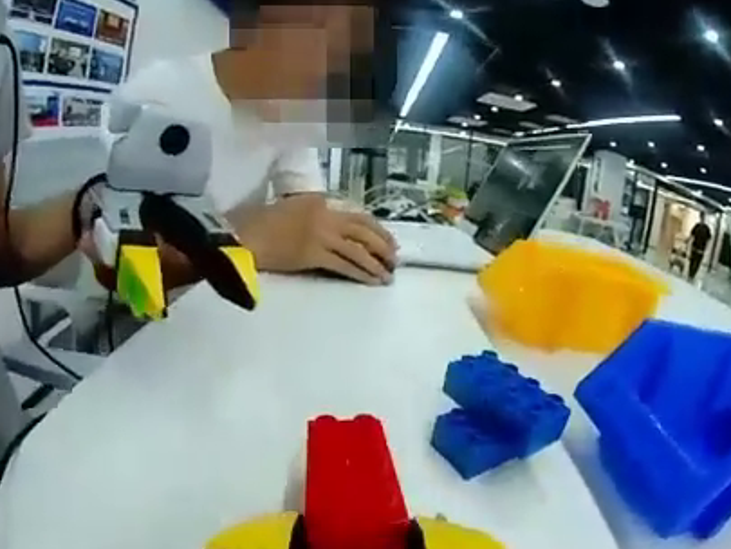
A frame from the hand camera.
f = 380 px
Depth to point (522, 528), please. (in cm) 12.9 cm
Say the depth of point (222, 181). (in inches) 22.2 in
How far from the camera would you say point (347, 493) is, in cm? 10.6 cm
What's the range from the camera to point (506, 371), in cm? 18.4 cm
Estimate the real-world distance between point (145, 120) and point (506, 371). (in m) 0.275 m
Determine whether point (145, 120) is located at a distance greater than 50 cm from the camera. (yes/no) no
